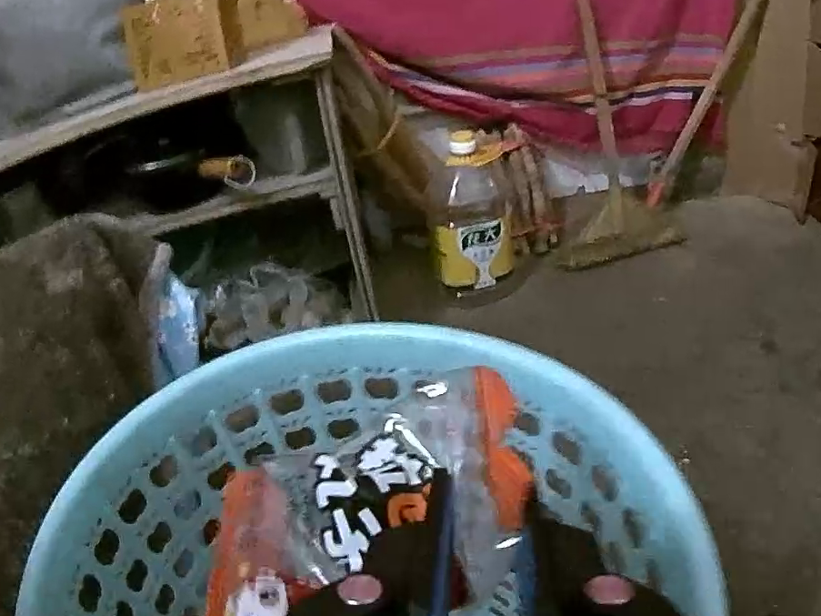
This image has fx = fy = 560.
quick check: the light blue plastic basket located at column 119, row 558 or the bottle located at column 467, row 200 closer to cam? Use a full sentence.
From the camera's viewpoint, the closer of the light blue plastic basket located at column 119, row 558 and the bottle located at column 467, row 200 is the light blue plastic basket.
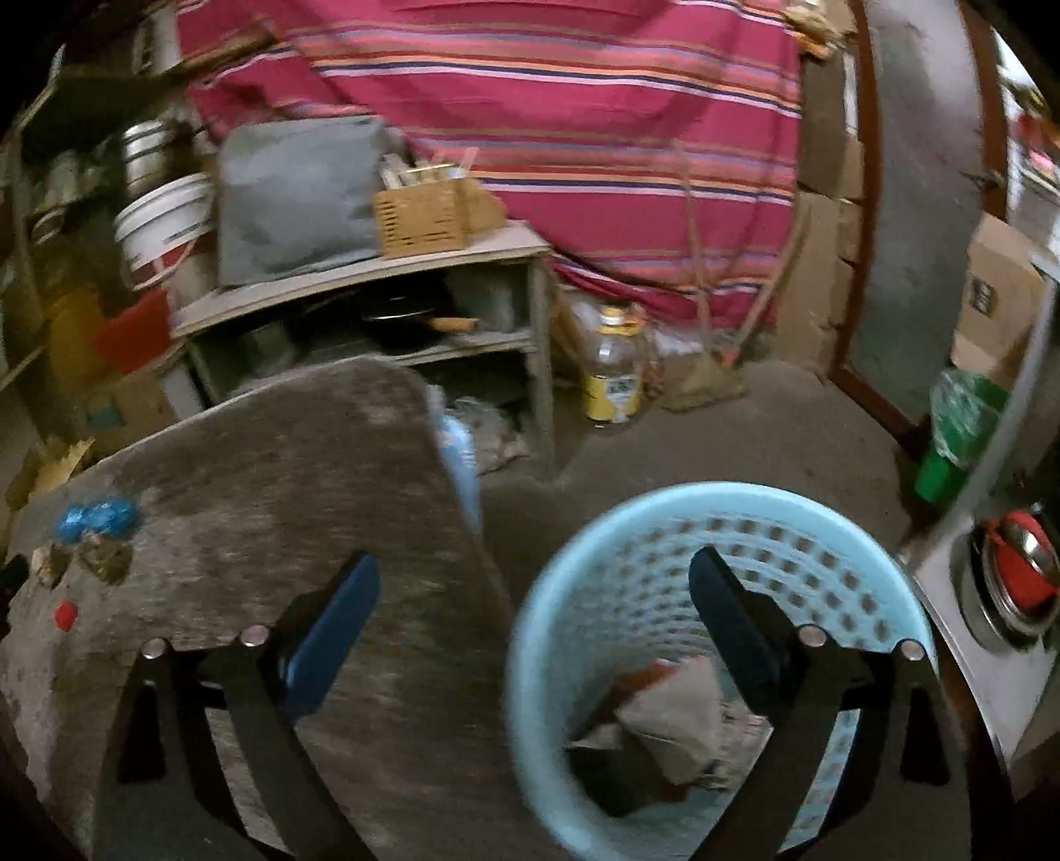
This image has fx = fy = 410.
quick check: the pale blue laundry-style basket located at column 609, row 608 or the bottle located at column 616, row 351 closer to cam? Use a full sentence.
From the camera's viewpoint, the closer of the pale blue laundry-style basket located at column 609, row 608 and the bottle located at column 616, row 351 is the pale blue laundry-style basket.
